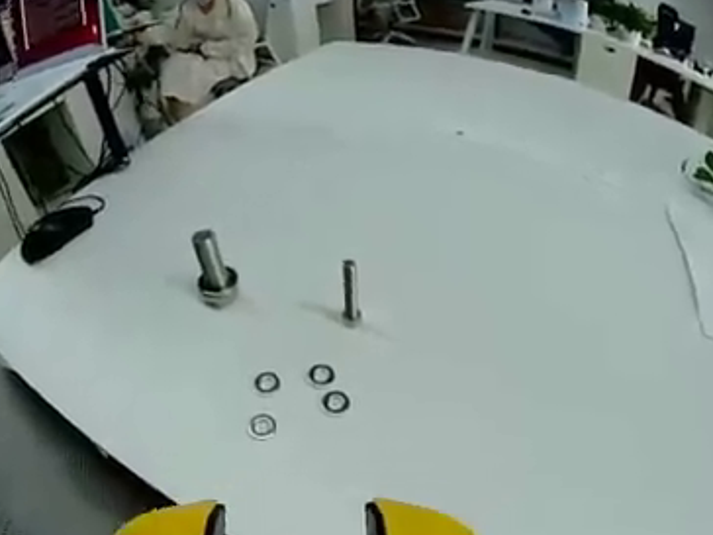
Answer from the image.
distance camera to pixel 183,316: 33.2 cm.
distance from camera to the thicker bolt located at 212,267: 32.1 cm.
the thicker bolt located at 212,267 distance from the slim threaded stud located at 351,291: 11.5 cm.
camera-to-pixel 87,392 distance: 27.1 cm.
the slim threaded stud located at 351,291 camera depth: 30.5 cm.
sensor-to-pixel 414,296 distance: 34.8 cm.
depth order pixel 134,202 vs pixel 457,389 - farther: Pixel 134,202.
farther from viewpoint pixel 296,36 vs pixel 592,130: Pixel 296,36.
